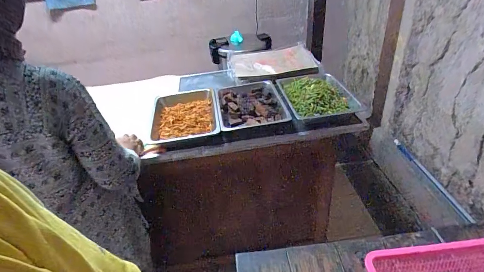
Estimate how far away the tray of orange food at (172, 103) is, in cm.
121.3
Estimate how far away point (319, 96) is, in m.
1.174
